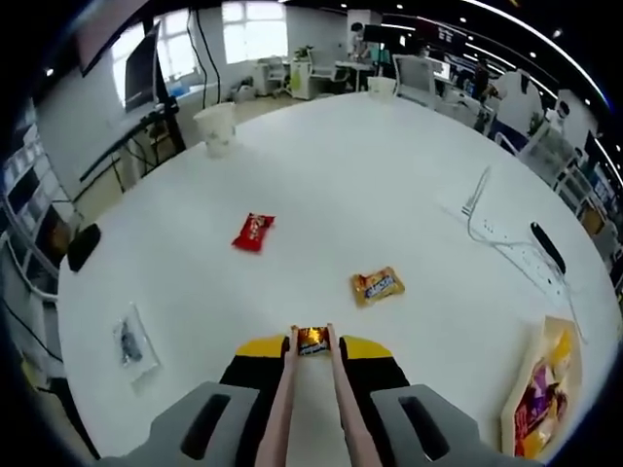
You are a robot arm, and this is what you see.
Prompt: Not the length, the width: how wide is the orange packet located at (378, 286)? I need it in centimeters.
Response: 2.3

Prompt: How far away does the paper cup sit from the point where this was shot? I need it in centimeters.
Response: 27.4

Prompt: As seen in the photo, which lies farther from the camera: the red packet located at (253, 232) or the small gold-wrapped candy?
Response: red packet

Prompt: Would you say the white table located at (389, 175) or the orange packet located at (378, 286) is farther from the camera?
Response: white table

